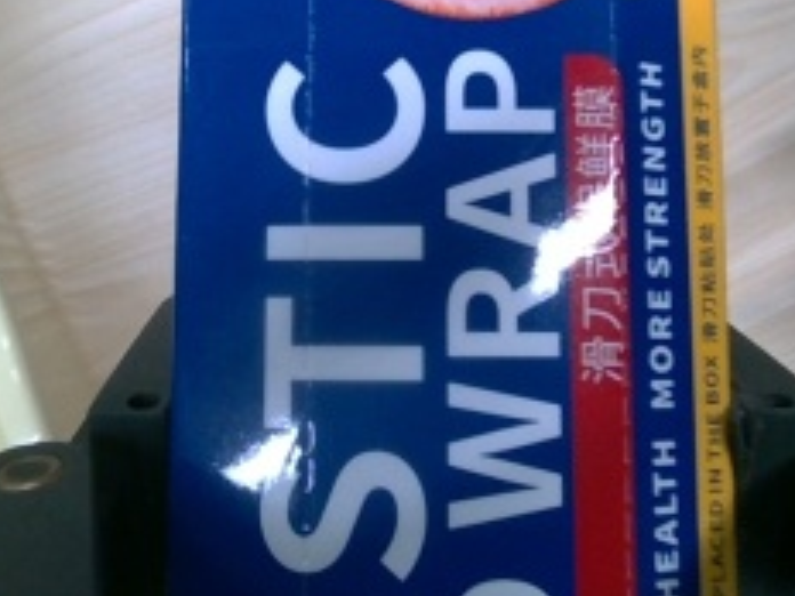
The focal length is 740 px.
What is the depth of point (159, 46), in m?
0.32
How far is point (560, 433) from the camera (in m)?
0.07
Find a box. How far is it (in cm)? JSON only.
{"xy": [454, 481], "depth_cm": 7.0}
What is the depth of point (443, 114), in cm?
7.3
